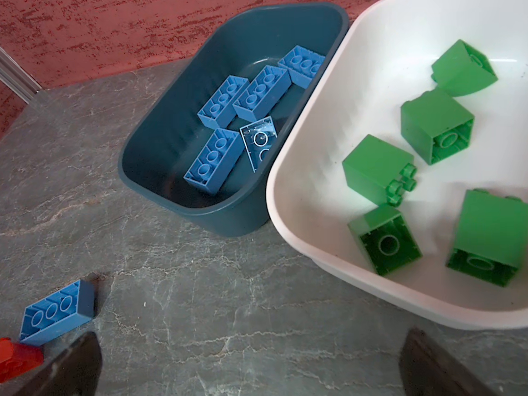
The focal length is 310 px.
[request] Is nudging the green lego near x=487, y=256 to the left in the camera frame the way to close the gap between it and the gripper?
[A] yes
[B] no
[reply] [A]
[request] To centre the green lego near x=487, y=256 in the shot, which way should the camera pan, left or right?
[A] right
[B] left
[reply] [A]
